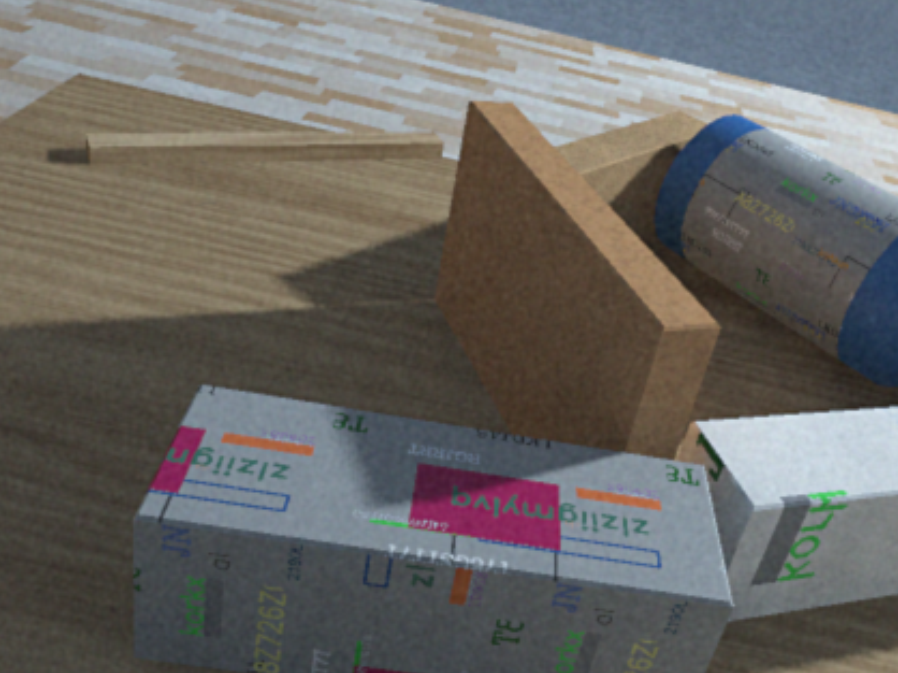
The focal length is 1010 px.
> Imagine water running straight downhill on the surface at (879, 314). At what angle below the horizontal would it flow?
81 deg
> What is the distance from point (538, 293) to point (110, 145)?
20.8cm
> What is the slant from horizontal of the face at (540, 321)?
90 deg
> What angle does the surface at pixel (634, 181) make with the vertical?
0 deg
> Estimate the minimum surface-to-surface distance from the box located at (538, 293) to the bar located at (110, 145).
11.3cm
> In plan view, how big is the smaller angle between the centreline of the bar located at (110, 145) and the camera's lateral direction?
23 deg
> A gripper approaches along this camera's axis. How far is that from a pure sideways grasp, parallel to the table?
33 deg
